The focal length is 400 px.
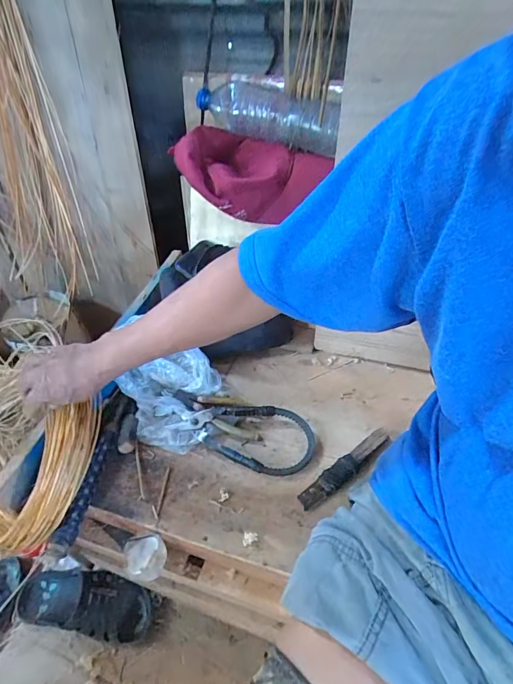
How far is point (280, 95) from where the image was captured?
0.68 m

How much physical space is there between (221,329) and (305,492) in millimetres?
268

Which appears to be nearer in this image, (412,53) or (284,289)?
(284,289)

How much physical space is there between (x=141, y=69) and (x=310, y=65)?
322 mm

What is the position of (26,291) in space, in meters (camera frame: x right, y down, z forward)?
(-0.615, -0.136, 1.068)

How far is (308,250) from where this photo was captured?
1.036 ft

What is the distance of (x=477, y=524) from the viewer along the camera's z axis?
313mm

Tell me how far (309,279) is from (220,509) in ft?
1.17

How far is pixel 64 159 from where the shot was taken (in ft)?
2.60

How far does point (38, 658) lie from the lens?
2.177ft

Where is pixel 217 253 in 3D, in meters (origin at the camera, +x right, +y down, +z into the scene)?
(-0.068, -0.154, 0.696)

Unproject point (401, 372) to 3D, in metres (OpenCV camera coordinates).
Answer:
(0.249, 0.052, 0.685)

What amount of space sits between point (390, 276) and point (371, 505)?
0.859ft

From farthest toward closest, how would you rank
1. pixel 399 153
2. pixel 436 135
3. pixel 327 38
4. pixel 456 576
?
1. pixel 327 38
2. pixel 456 576
3. pixel 399 153
4. pixel 436 135

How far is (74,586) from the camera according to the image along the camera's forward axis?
741 millimetres

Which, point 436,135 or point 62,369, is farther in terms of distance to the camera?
point 62,369

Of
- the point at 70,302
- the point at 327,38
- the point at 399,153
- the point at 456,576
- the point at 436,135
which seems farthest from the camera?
the point at 70,302

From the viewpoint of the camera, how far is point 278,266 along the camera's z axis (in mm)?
341

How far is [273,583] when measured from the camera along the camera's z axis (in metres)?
0.53

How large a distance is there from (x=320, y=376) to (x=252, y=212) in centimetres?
30.2

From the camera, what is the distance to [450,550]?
1.146 feet

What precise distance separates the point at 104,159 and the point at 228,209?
1.277ft

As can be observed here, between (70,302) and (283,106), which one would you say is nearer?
(283,106)
